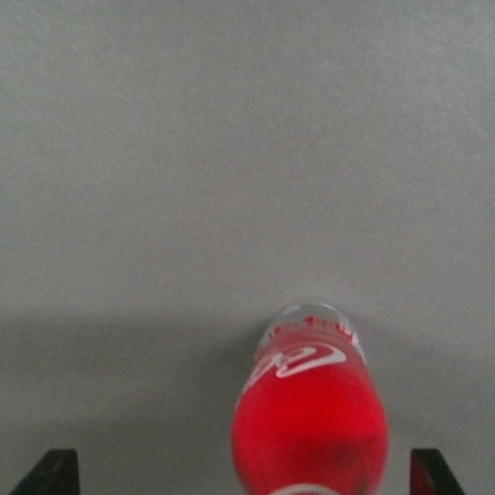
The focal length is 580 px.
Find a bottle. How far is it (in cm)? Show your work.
Location: (308, 430)
Edges: (234, 460), (385, 460)
Size in the image = 385 - 234 = 151 px
Physical size: about 4.0 cm
Depth = focal length * physical size / size in the image = 580 * 4.0 / 151 = 15.4 cm
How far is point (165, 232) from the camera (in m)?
0.270
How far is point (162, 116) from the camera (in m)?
0.264
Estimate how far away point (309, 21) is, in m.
0.256
